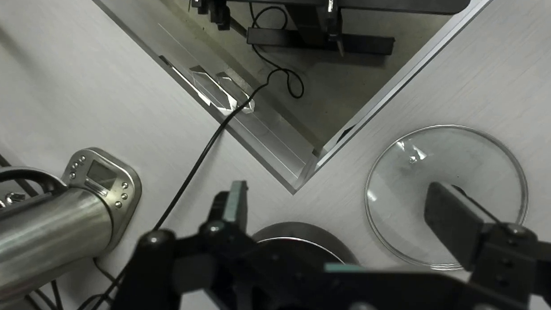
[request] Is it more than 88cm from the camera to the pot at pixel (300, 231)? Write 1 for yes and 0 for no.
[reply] 0
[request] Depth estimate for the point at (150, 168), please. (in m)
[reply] 0.710m.
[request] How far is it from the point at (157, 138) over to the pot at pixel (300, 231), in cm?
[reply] 36.3cm.
